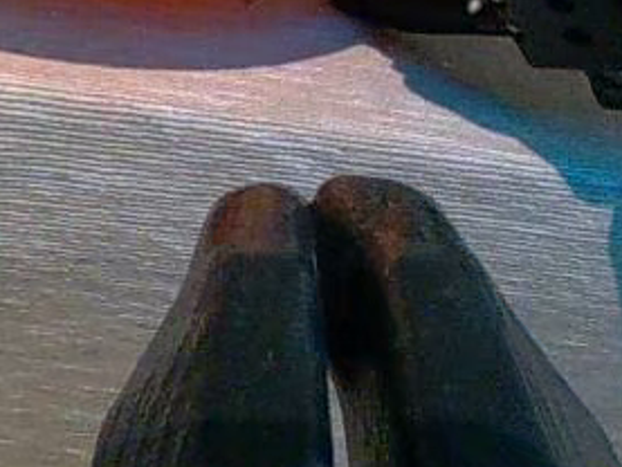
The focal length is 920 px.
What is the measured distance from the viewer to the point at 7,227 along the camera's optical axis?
0.20m

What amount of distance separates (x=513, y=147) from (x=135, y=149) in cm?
8.4

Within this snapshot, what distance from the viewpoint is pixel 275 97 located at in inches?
7.77

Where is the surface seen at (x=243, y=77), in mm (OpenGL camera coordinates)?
(-15, 35, -201)

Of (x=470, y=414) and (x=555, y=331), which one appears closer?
(x=470, y=414)

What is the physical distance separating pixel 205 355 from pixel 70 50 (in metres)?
0.14

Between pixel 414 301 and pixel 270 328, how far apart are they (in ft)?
0.04

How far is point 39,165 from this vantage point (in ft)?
0.62

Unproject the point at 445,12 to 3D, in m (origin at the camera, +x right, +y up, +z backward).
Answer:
(0.032, 0.053, -0.219)

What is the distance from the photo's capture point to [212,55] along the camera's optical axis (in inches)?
8.04

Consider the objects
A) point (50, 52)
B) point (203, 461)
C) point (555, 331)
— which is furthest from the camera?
point (555, 331)

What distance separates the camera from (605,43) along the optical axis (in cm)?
19.0

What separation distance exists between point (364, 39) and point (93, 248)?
8.7cm

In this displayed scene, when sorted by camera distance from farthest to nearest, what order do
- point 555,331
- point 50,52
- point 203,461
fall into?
1. point 555,331
2. point 50,52
3. point 203,461

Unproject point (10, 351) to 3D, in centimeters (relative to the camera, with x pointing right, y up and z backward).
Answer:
(-7.3, -2.9, -22.3)

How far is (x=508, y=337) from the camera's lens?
0.237 ft

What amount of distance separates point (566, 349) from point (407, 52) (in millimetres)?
88

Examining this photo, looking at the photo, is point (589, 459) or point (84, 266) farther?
point (84, 266)

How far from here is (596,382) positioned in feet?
0.84

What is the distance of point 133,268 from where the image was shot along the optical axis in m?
0.21

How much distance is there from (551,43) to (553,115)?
2.9 centimetres

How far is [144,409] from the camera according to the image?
0.07 meters

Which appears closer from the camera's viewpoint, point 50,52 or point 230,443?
point 230,443
